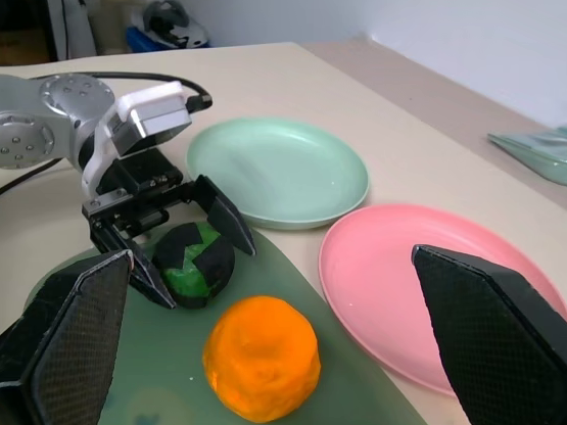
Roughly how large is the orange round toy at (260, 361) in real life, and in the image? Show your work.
Real span ≈ 6.7 cm
Endpoints: (226, 405), (299, 314)
Span in pixels = √((299 - 226)² + (405 - 314)²) = 117 px
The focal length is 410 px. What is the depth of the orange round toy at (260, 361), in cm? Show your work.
Depth = focal length × real span / span in pixels = 410 × 6.7 / 117 = 23.5 cm
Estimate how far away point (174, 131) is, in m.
0.255
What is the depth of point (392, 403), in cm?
26.2
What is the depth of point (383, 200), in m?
0.424
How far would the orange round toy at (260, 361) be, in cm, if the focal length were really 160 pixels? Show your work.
Depth = focal length × real span / span in pixels = 160 × 6.7 / 117 = 9.2 cm
